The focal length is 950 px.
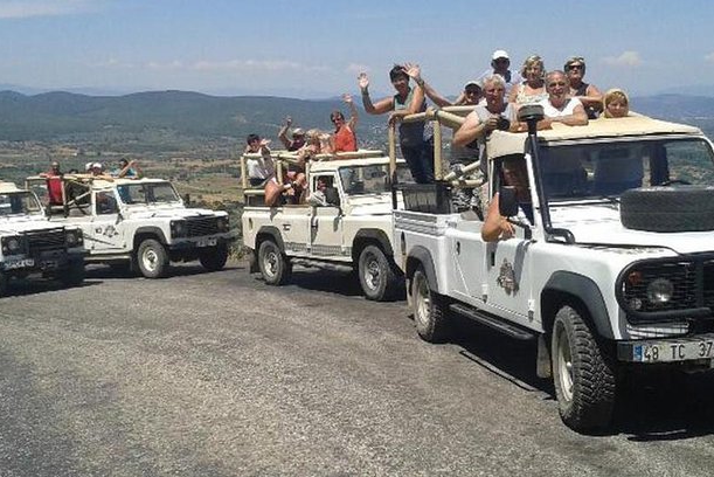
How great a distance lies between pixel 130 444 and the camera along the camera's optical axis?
6.77 metres

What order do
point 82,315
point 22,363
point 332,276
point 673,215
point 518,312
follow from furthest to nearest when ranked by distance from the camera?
point 332,276
point 82,315
point 22,363
point 518,312
point 673,215

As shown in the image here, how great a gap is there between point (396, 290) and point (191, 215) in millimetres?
6695

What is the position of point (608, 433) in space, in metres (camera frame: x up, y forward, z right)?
(-1.31, 6.41, 1.69)

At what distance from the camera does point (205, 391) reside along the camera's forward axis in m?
8.25

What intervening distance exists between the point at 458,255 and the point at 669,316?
3141mm

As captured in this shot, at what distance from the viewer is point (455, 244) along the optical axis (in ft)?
29.1

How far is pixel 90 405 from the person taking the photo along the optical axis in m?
8.01

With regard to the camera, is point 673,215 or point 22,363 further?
point 22,363

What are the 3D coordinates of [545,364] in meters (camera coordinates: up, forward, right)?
(-0.91, 6.93, 1.37)

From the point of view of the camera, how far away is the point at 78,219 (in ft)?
63.8

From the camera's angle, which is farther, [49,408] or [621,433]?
[49,408]

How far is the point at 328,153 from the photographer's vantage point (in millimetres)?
15074

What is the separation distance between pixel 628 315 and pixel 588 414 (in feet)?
2.63

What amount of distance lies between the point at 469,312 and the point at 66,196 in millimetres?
13296

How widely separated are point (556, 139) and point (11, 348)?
274 inches

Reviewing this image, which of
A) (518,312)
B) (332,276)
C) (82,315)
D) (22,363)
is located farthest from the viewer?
(332,276)

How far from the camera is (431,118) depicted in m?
9.89

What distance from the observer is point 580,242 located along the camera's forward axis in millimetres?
6581

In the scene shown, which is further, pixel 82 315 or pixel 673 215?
pixel 82 315

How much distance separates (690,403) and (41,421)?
5.02 m

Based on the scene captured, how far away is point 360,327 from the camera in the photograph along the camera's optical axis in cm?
1097

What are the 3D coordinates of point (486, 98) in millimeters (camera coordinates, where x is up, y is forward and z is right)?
(1255, 8546, 1165)
